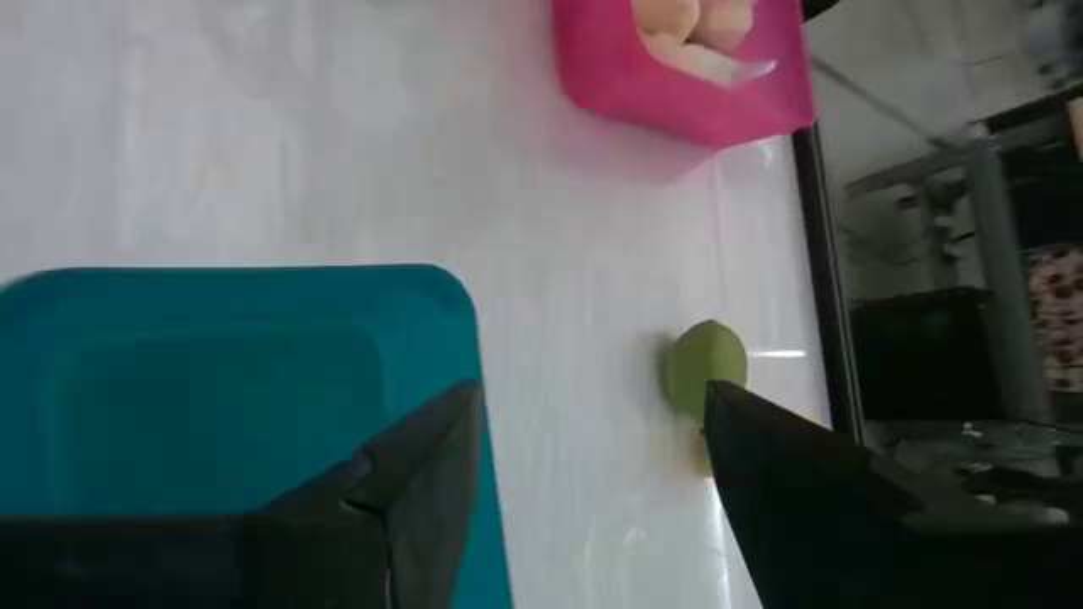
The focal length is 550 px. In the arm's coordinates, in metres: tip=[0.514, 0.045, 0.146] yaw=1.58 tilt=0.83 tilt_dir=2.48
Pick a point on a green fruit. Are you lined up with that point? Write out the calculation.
Green fruit: pixel (706, 367)
Going straight down, the gripper lands at: (368, 425)
Gap right in the image ≈ 0.185 m
Gap up in the image ≈ 0.037 m
Image right, in the arm's axes = (cos(yaw), sin(yaw)) = (cos(1.58), sin(1.58)) = (-0.009, 1.000)
Image up, in the arm's axes = (-sin(yaw), cos(yaw)) = (-1.000, -0.009)
Move = gap right * image right + gap up * image up = 0.185 * (-0.009, 1.000) + 0.037 * (-1.000, -0.009) = (-0.039, 0.185) m
New position = tip + move = (0.514, 0.045) + (-0.039, 0.185) = (0.475, 0.230) m
Length of the move = sqrt((-0.039)^2 + 0.185^2) = 0.189 m
Lined up (within 0.02 m)? 0.189 >= 0.02, so no
